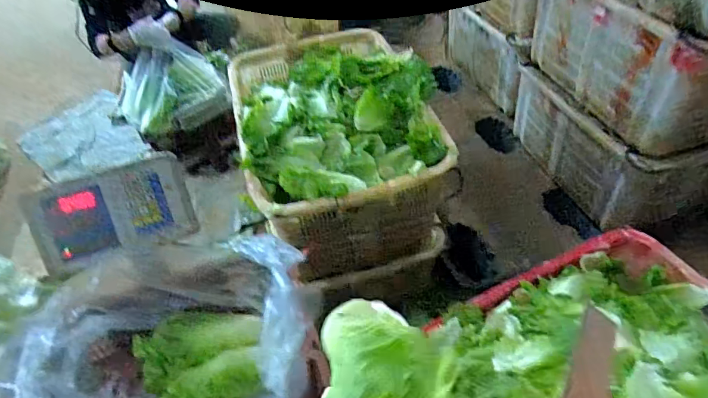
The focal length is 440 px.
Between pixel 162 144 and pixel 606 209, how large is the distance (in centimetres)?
162.6

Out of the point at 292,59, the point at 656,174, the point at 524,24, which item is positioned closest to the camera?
the point at 656,174

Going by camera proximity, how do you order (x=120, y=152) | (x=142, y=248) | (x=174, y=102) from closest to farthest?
(x=142, y=248), (x=174, y=102), (x=120, y=152)

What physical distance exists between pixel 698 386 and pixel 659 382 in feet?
0.154

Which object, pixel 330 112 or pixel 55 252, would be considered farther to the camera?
pixel 330 112

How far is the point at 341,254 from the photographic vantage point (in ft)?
3.762

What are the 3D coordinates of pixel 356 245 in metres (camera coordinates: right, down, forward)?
(0.007, 0.121, 1.151)

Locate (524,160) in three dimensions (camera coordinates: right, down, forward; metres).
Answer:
(0.669, -0.151, 1.731)

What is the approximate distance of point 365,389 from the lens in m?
0.278

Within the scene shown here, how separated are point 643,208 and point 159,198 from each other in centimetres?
124.7

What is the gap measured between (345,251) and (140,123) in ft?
3.804

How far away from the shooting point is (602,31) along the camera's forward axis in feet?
3.697

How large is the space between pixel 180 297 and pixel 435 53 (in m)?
1.960

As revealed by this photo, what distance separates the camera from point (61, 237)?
0.707 m

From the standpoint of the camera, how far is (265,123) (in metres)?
1.057

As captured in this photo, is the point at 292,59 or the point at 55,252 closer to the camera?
the point at 55,252

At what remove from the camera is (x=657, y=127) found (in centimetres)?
108.6

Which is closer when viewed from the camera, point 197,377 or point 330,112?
point 197,377

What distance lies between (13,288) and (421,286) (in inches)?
52.93

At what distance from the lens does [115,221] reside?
2.398 feet

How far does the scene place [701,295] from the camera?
894 mm

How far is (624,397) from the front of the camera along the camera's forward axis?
64.2cm

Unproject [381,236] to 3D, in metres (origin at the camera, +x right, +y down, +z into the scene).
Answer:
(0.072, 0.100, 1.164)
